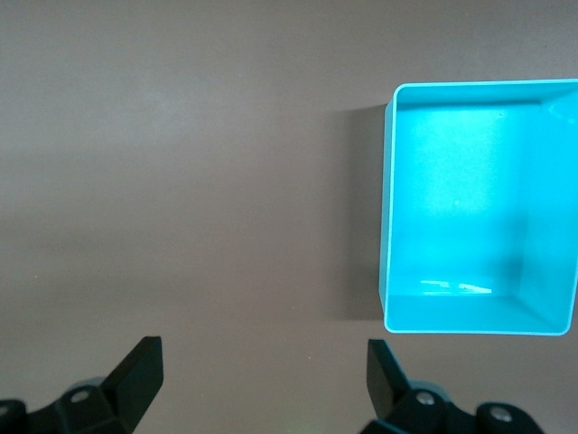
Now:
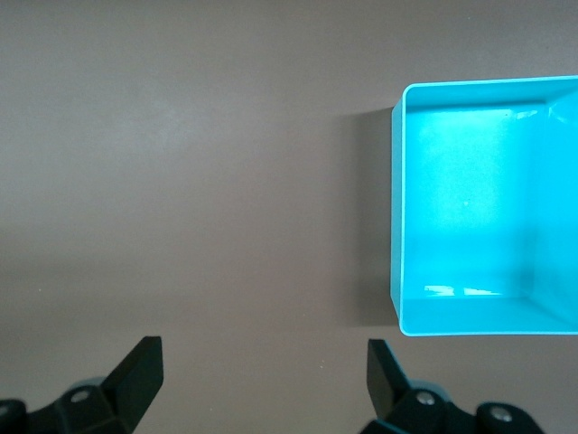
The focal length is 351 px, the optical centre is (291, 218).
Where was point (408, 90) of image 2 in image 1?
[400, 90]
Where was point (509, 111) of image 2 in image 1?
[504, 111]
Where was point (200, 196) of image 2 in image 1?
[192, 189]
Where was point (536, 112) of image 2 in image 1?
[531, 112]
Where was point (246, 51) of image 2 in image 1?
[239, 43]
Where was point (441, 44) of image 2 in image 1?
[437, 41]
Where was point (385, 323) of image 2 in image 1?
[371, 318]
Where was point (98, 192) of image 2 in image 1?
[92, 182]
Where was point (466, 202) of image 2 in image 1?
[457, 201]
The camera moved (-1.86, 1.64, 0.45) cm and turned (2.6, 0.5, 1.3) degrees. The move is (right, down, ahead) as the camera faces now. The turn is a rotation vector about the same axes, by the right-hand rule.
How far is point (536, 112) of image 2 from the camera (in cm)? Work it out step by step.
Same point in image 1: (531, 112)
Lens distortion: small
With the camera's turn undone = (531, 112) rotated by (-2.6, -0.5, -1.3) degrees = (521, 124)
Disparity in x = 521 - 536 = -15 px
Pixels from centre = 521 - 291 = 230 px
Depth = (focal length * move right - pixels from centre * move ahead) / disparity = (351 * (-1.86) - 230 * 0.45) / (-15) = (-652.86 - 103.5) / (-15) = -756.36 / (-15) = 50.4 cm
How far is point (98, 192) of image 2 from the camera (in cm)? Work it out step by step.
Same point in image 1: (92, 182)
Lens distortion: small
With the camera's turn undone = (92, 182) rotated by (-2.6, -0.5, -1.3) degrees = (88, 202)
Disparity in x = 88 - 98 = -10 px
Pixels from centre = 88 - 291 = -203 px
Depth = (focal length * move right - pixels from centre * move ahead) / disparity = (351 * (-1.86) - (-203) * 0.45) / (-10) = (-652.86 - (-91.35)) / (-10) = -561.51 / (-10) = 56.2 cm
